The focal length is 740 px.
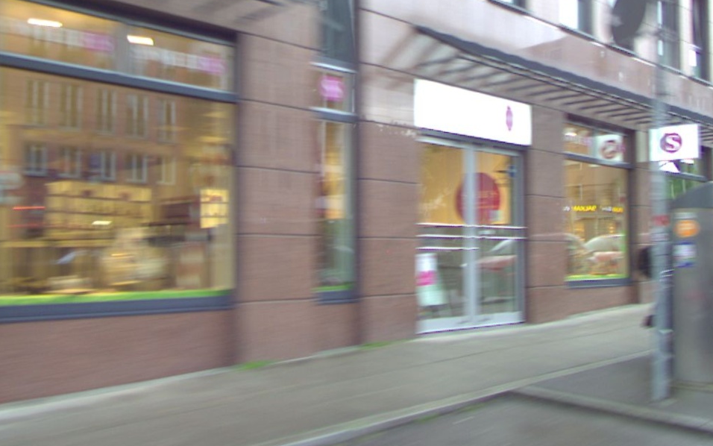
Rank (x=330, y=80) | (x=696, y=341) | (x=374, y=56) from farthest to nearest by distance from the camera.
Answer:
1. (x=330, y=80)
2. (x=374, y=56)
3. (x=696, y=341)

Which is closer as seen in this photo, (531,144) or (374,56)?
(374,56)

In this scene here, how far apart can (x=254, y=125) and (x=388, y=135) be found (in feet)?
6.78

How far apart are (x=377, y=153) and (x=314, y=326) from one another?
214 cm

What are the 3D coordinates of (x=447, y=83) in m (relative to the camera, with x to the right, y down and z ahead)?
(1.18, -1.77, 9.95)

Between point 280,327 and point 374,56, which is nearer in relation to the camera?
point 280,327

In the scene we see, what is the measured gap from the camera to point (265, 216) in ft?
24.8

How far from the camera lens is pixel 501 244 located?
38.4ft

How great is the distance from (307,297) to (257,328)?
0.73 meters

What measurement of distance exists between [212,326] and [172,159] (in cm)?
908

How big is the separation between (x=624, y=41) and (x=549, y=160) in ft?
12.7

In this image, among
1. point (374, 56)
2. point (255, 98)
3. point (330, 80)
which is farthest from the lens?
point (330, 80)

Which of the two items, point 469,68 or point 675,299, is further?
point 469,68

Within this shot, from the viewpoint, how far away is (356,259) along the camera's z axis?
8698mm

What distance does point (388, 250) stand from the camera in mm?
8923

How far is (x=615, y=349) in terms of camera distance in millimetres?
8793

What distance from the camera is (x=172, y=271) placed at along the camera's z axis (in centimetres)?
983

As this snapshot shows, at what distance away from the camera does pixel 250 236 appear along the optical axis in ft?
24.3

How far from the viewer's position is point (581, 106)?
488 inches

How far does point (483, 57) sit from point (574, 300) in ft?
15.6

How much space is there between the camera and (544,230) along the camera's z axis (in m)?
11.5

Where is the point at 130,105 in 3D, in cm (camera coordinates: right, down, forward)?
(-366, -183, 1165)

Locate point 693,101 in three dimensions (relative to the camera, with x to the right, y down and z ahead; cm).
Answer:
(669, -234, 1571)
